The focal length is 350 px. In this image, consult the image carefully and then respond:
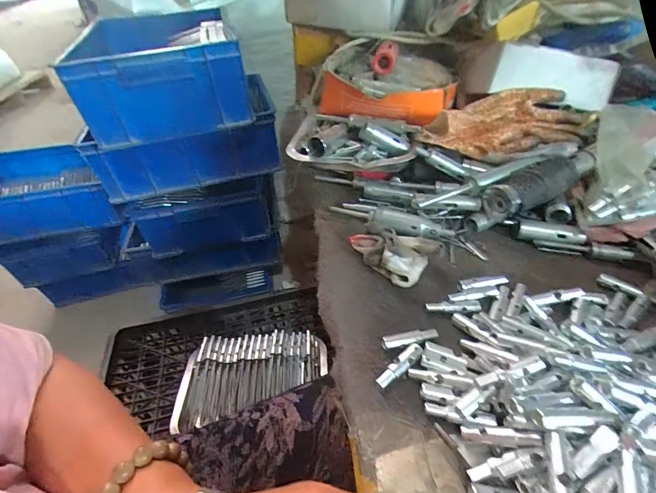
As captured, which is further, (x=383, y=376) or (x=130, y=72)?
(x=130, y=72)

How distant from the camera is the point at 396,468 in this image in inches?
9.66

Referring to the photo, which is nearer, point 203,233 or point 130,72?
point 130,72

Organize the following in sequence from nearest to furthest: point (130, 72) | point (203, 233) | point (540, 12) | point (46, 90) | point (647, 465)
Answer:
point (647, 465) → point (540, 12) → point (130, 72) → point (203, 233) → point (46, 90)

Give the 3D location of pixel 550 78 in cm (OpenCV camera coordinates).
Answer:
(29.6, -22.3, 46.3)

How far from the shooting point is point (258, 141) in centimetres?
74.2

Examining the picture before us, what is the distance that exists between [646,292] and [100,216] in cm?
110.3

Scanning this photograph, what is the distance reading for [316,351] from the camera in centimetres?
63.7

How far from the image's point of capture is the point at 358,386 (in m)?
0.291

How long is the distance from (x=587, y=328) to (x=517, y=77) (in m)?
0.337

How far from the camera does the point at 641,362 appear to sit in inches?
10.86

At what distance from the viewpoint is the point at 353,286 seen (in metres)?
0.374

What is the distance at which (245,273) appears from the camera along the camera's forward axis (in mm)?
1040

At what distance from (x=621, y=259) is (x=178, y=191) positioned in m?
0.772

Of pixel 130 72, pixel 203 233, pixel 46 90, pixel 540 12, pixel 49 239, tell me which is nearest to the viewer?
pixel 540 12

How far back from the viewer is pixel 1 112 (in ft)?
6.256

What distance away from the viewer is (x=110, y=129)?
1.998 feet

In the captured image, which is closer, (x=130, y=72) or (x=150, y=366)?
(x=130, y=72)

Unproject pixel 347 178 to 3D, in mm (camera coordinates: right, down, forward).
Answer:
(28, -99, 506)

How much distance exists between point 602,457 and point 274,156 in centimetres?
72.3

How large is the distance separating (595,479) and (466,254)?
9.42 inches

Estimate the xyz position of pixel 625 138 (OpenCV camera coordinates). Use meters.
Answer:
(0.351, -0.128, 0.411)

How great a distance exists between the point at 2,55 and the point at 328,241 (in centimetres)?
269.4
